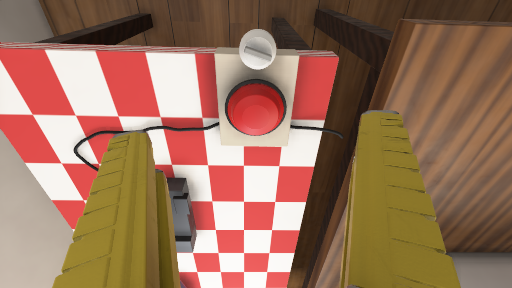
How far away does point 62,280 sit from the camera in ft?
0.20

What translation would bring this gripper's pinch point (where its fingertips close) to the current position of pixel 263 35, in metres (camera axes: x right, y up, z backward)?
(0.010, 0.136, -0.134)

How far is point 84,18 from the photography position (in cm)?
93.8

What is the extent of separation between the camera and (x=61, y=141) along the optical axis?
44.4cm

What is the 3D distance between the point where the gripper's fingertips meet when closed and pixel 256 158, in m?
0.33

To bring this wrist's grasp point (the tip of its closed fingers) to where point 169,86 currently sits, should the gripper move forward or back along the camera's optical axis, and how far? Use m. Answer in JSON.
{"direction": "forward", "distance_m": 0.237}

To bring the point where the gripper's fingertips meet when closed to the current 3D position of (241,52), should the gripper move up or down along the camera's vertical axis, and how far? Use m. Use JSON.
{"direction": "up", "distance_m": 0.120}

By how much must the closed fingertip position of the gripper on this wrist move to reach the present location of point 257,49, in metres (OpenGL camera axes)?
(0.003, 0.121, -0.139)

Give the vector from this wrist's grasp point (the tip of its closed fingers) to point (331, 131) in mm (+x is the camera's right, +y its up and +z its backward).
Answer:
(137, 26, -270)

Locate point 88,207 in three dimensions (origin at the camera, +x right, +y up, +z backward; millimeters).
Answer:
(-61, -23, -85)

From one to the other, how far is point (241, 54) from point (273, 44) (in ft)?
0.14

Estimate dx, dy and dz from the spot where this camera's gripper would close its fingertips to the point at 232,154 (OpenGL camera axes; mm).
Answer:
(-47, -18, -321)

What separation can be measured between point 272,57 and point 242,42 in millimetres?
42

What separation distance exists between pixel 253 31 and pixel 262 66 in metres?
0.04

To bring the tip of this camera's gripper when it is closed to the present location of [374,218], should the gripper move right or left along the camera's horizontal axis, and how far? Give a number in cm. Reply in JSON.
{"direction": "right", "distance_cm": 3.7}

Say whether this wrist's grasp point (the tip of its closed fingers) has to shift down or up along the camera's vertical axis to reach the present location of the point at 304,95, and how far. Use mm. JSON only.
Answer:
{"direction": "up", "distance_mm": 87}

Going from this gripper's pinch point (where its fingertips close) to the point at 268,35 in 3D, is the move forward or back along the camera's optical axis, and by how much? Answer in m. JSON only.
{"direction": "forward", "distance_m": 0.137}

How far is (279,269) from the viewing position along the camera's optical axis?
738 millimetres

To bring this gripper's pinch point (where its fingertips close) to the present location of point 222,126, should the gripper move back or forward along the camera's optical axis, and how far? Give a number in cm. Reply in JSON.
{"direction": "forward", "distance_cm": 24.2}

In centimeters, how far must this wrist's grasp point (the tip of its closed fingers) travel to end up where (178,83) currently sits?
28.6
